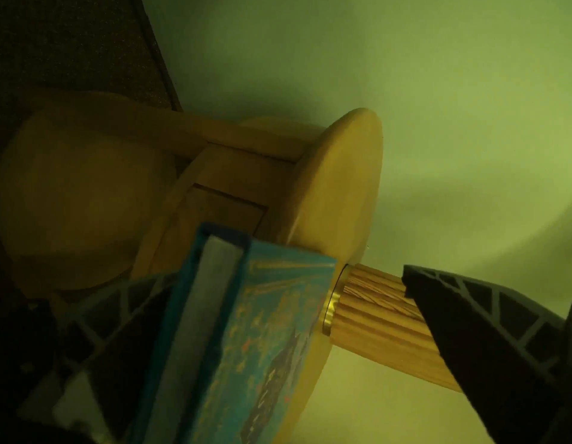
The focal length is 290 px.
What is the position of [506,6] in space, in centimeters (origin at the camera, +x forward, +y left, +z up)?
(30.6, -30.6, 29.8)

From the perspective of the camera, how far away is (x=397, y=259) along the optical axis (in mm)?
896

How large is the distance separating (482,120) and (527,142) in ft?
0.303

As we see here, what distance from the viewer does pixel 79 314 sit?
68 mm

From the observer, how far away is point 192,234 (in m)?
0.232

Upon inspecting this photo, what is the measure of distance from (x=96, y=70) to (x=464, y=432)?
1.519m

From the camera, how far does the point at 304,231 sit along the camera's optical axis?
20.7 cm

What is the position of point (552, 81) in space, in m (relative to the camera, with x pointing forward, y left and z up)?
(0.342, -0.407, 0.208)

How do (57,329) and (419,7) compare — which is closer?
(57,329)

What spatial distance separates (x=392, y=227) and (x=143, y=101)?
0.750 meters

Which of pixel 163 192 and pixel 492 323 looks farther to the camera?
pixel 163 192

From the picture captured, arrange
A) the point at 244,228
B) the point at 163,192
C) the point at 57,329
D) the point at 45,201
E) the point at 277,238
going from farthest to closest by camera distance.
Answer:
1. the point at 163,192
2. the point at 45,201
3. the point at 244,228
4. the point at 277,238
5. the point at 57,329

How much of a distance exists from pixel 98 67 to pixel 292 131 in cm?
58.5

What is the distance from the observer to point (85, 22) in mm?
519

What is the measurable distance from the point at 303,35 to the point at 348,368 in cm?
108.3

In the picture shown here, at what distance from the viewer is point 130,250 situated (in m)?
0.706

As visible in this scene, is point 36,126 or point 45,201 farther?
point 45,201

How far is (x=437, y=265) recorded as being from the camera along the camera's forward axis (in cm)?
82.4

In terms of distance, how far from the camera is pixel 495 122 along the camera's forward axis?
441mm

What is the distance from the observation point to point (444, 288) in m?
0.084

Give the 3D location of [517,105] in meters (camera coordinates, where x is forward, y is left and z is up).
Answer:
(0.399, -0.381, 0.187)

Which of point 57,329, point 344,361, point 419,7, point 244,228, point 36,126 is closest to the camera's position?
point 57,329

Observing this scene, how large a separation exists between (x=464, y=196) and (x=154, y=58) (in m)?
0.839
